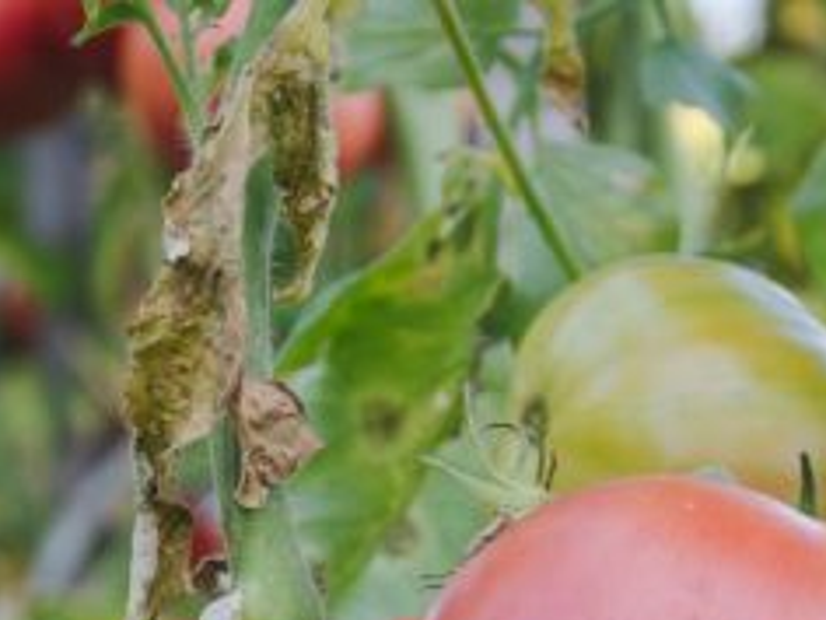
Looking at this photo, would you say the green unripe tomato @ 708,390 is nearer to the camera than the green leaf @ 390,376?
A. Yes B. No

A

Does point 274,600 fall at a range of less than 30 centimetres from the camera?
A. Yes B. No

B

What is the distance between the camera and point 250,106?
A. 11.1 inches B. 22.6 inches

B

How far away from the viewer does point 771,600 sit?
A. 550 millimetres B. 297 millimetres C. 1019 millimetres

A

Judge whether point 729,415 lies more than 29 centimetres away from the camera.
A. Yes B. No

A

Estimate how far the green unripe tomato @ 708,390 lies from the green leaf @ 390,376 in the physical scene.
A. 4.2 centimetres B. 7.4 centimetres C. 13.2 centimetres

C

